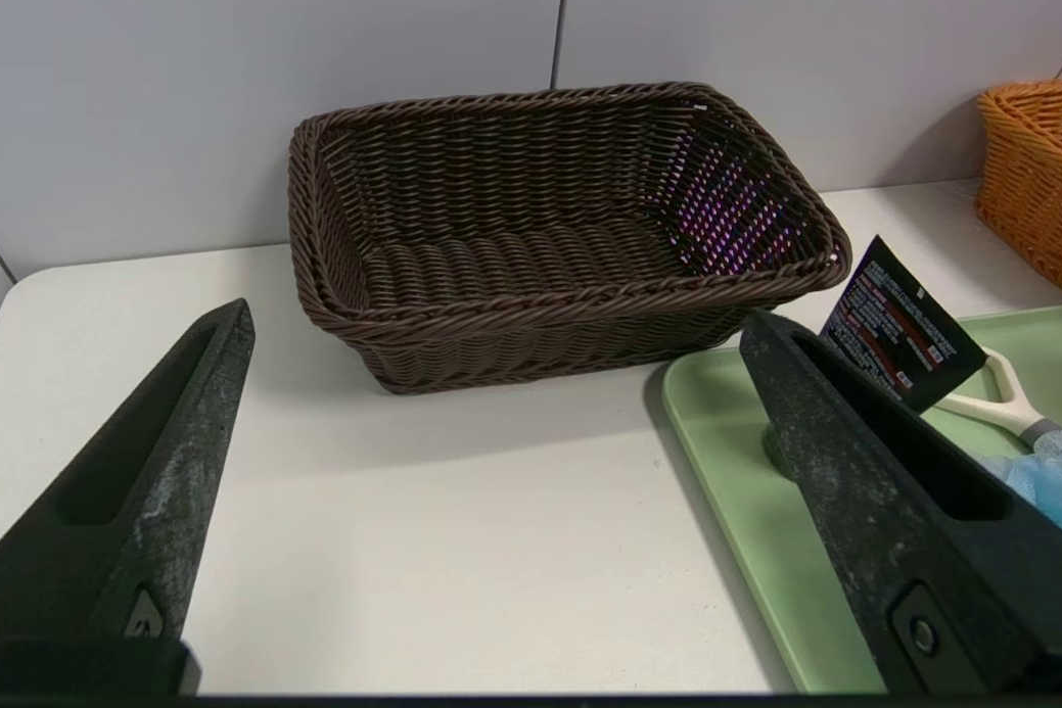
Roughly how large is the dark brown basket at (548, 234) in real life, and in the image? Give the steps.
Actual size ≈ 29.5 cm
Opposite edges: (293, 259), (822, 202)
Apparent size = √((822 − 293)² + (259 − 202)²) = 532 px
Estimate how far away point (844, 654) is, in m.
0.300
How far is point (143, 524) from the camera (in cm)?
7.5
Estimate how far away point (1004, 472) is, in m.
0.260
